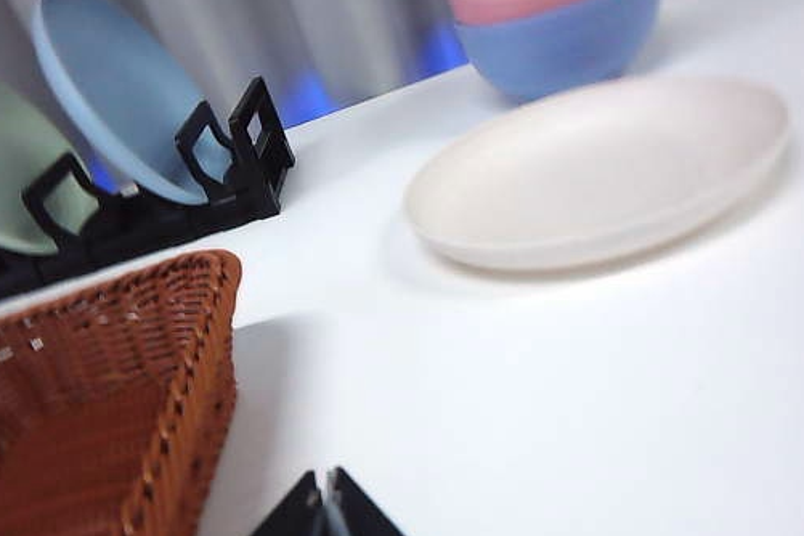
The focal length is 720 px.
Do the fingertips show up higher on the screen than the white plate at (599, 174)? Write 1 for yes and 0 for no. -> 0.
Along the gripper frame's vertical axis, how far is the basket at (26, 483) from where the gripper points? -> Down by 12.8 centimetres.
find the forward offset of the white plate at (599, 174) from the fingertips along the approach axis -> Approx. 32.1 centimetres.
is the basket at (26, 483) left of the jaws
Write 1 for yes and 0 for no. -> 1
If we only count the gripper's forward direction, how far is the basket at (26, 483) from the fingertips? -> Approx. 21.0 centimetres.
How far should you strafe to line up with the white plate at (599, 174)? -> Right by 16.2 centimetres.
